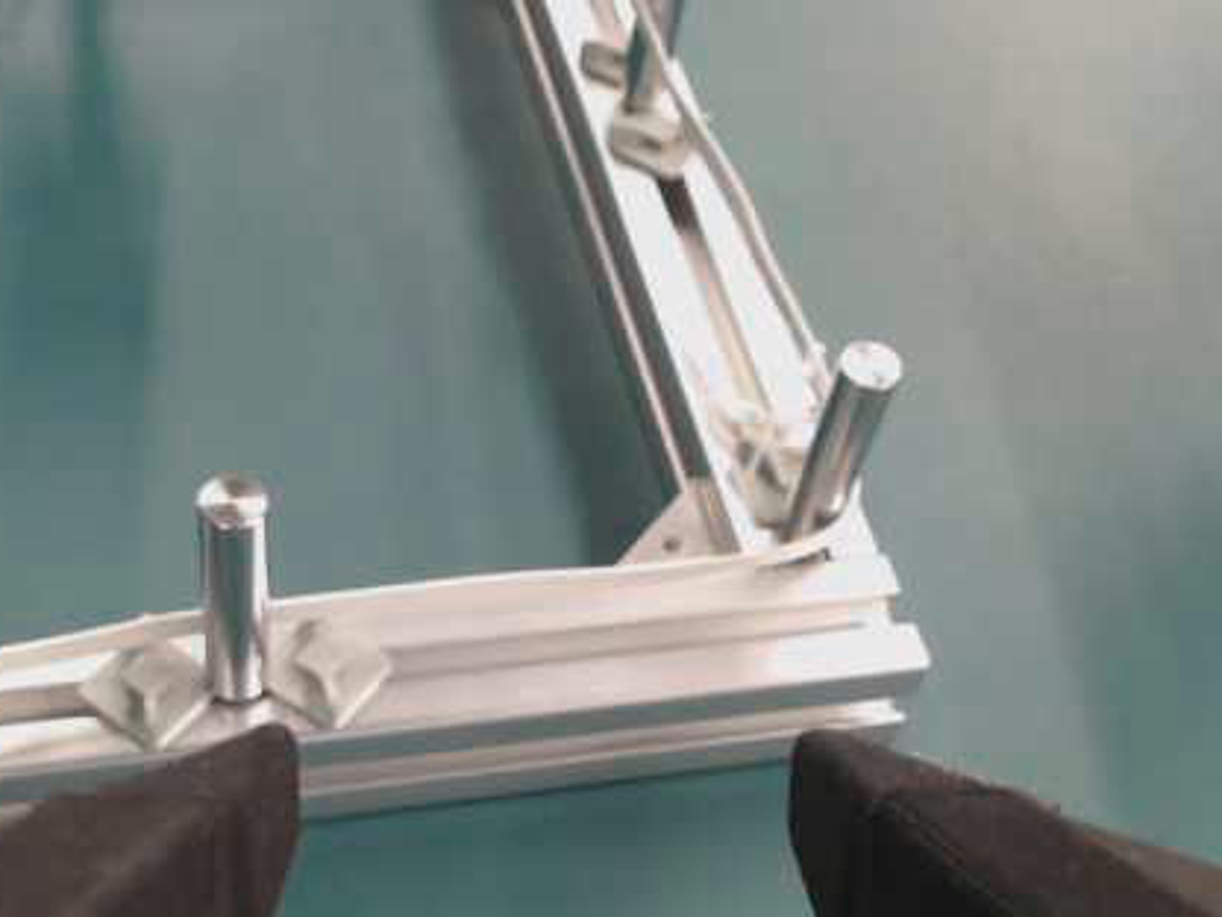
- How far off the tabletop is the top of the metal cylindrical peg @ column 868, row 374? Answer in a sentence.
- Measured up from the tabletop, the highest point of the metal cylindrical peg @ column 868, row 374 is at 8.2 cm.
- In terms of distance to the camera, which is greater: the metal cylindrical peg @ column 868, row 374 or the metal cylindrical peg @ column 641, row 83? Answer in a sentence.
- Ranking the metal cylindrical peg @ column 868, row 374 and the metal cylindrical peg @ column 641, row 83 by depth, the farther comes out as the metal cylindrical peg @ column 641, row 83.
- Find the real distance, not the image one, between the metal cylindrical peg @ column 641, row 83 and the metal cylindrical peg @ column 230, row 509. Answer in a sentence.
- A string stretched from the metal cylindrical peg @ column 641, row 83 to the metal cylindrical peg @ column 230, row 509 would measure 20.7 cm.
